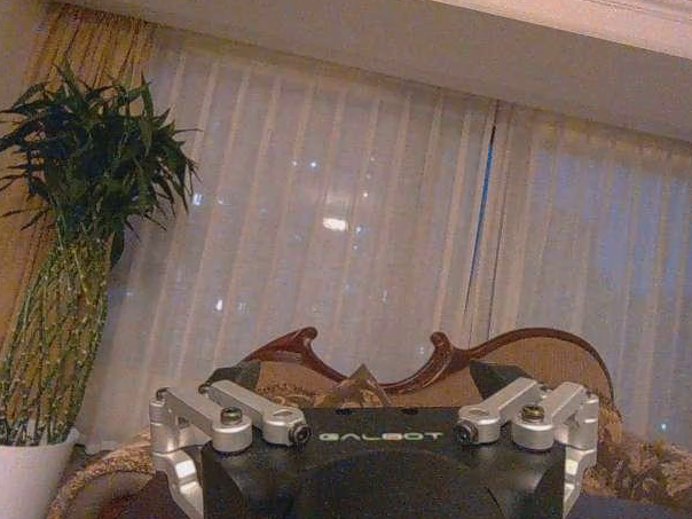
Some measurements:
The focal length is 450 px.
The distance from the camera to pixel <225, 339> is 250.7 cm.
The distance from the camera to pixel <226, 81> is 263.5 cm.
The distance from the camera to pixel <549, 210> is 275.4 cm.
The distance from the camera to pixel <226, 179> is 258.4 cm.
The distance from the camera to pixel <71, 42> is 243.6 cm.
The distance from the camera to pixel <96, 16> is 247.5 cm.
